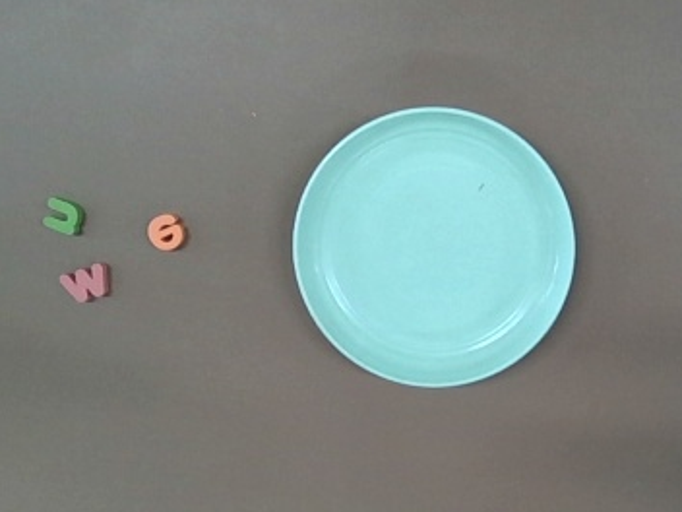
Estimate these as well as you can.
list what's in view A turquoise plate and three small letter-shaped pieces, one green, one pink and one orange, on a grey-brown surface.
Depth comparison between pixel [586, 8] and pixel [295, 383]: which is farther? pixel [295, 383]
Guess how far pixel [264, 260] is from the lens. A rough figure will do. 57 cm
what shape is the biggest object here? Round
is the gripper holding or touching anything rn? Nothing that can be seen
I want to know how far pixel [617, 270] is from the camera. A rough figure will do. 53 cm
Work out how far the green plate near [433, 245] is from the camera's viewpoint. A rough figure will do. 55 cm
